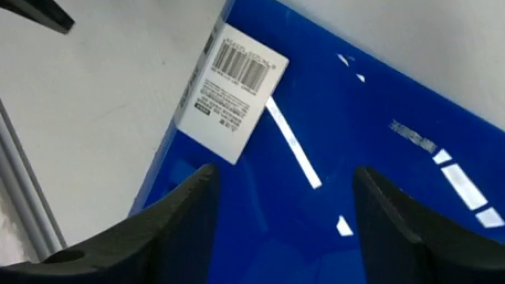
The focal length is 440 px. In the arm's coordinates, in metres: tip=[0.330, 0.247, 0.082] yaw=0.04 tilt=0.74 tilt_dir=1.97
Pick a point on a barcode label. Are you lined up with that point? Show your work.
Barcode label: at (242, 65)
Going straight down, the gripper lands at: (338, 127)
Error right in the picture ≈ -0.057 m
Error up in the picture ≈ 0.032 m
Picture right, in the arm's axes = (cos(yaw), sin(yaw)) = (cos(0.04), sin(0.04)) = (0.999, 0.040)
Picture up, in the arm's axes = (-sin(yaw), cos(yaw)) = (-0.040, 0.999)
Move = error right * picture right + error up * picture up = -0.057 * (0.999, 0.040) + 0.032 * (-0.040, 0.999) = (-0.058, 0.030) m
Target = tip + move = (0.330, 0.247) + (-0.058, 0.030) = (0.272, 0.277) m
Distance to move = sqrt((-0.058)^2 + 0.030^2) = 0.065 m
Lined up (within 0.02 m)? 0.065 >= 0.02, so no
